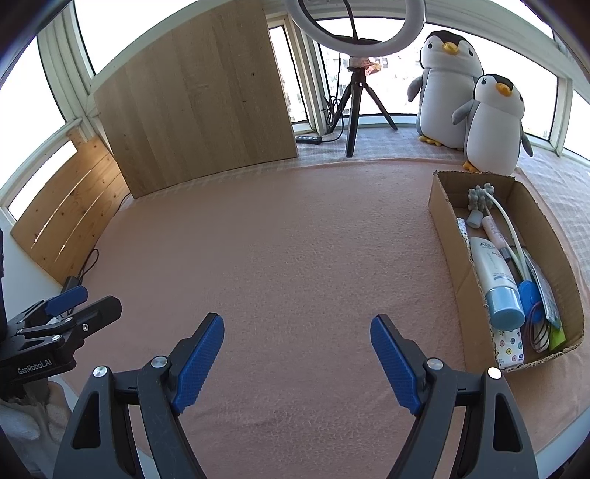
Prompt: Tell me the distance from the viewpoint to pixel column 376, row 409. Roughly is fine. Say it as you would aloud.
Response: seventeen centimetres

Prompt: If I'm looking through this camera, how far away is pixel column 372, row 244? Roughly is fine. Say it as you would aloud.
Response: twenty-nine centimetres

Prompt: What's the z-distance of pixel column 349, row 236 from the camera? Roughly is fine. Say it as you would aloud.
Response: thirty centimetres

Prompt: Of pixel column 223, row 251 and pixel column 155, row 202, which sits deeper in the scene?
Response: pixel column 155, row 202

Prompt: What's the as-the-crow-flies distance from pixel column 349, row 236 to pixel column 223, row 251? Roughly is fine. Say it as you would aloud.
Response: nineteen centimetres

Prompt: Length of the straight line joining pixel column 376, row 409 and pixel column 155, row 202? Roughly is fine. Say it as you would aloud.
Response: sixty-five centimetres

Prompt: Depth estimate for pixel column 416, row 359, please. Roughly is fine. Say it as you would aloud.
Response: seven centimetres

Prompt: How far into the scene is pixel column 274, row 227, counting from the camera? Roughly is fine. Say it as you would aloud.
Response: thirty-four centimetres

